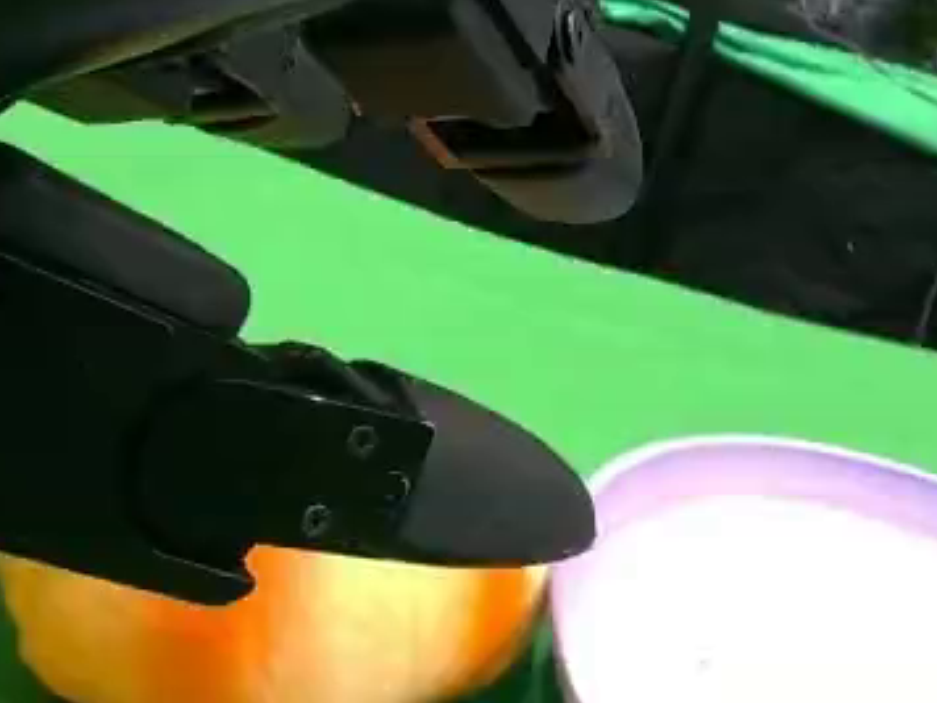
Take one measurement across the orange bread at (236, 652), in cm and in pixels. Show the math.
Actual size ≈ 8.4 cm
Endpoints: (19, 652), (522, 652)
Apparent size = 522 - 19 = 503 px
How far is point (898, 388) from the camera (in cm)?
42.2
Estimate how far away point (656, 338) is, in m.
0.410
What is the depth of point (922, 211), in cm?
78.3
